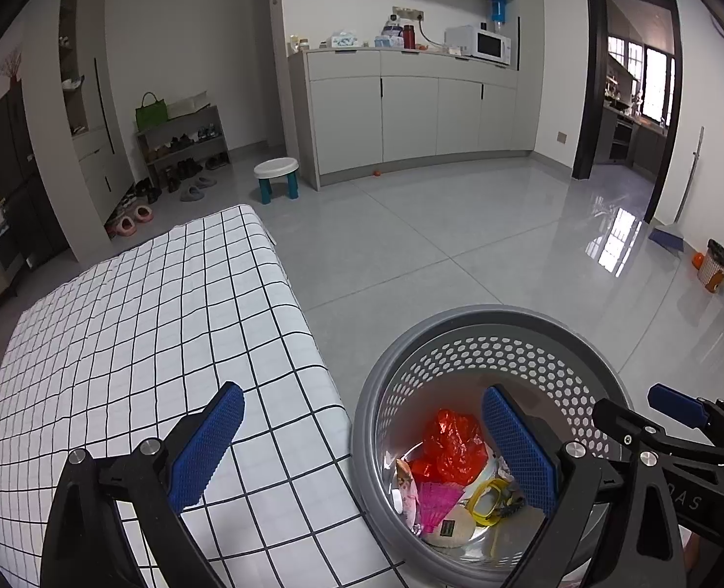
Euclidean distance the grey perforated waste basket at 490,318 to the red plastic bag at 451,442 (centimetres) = 17
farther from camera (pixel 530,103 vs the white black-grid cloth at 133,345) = pixel 530,103
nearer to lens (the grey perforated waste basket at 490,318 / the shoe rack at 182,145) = grey perforated waste basket
